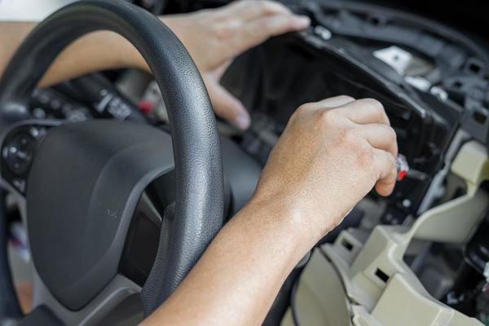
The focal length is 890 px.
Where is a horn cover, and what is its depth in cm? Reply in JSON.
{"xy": [89, 200], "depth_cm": 76.0}
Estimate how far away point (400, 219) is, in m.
0.840
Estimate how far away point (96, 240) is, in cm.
75.3
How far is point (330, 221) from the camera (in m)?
0.655
